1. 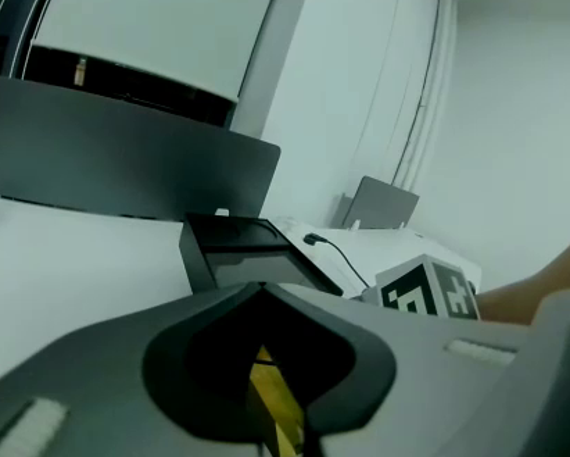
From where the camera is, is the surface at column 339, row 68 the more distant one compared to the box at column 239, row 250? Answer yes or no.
yes
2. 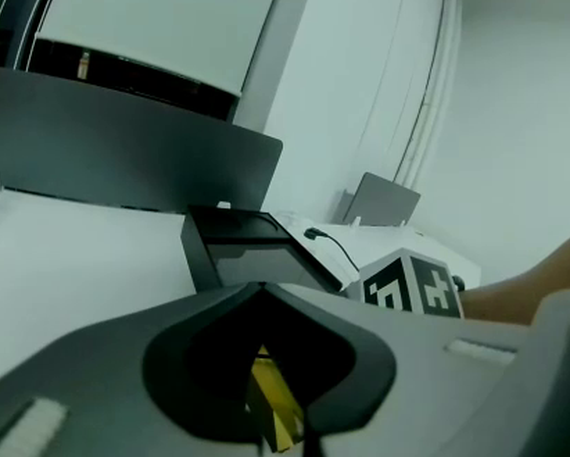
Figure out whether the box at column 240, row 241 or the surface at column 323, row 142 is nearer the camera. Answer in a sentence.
Of the surface at column 323, row 142 and the box at column 240, row 241, the lower depth value goes to the box at column 240, row 241.
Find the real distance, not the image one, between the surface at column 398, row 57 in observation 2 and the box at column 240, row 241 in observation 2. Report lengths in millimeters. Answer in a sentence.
The distance from the surface at column 398, row 57 in observation 2 to the box at column 240, row 241 in observation 2 is 1121 mm.
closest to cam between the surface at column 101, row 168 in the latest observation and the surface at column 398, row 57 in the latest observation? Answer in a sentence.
Of the two, the surface at column 101, row 168 in the latest observation and the surface at column 398, row 57 in the latest observation, the one nearest the camera is the surface at column 101, row 168 in the latest observation.
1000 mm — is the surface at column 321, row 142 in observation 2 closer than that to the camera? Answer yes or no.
yes
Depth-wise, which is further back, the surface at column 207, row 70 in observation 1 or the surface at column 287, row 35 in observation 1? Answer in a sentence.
Checking the surface at column 207, row 70 in observation 1 against the surface at column 287, row 35 in observation 1, the farther from the camera turns out to be the surface at column 207, row 70 in observation 1.
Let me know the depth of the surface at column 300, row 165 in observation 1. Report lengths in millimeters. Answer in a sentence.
The estimated depth of the surface at column 300, row 165 in observation 1 from the camera is 697 mm.
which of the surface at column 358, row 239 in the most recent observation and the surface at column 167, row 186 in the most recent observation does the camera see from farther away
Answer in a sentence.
For the surface at column 358, row 239 in the most recent observation versus the surface at column 167, row 186 in the most recent observation, the deeper object is the surface at column 358, row 239 in the most recent observation.
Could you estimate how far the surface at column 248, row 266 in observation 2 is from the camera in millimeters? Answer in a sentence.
Along the camera's viewing axis, the surface at column 248, row 266 in observation 2 is 328 mm out.
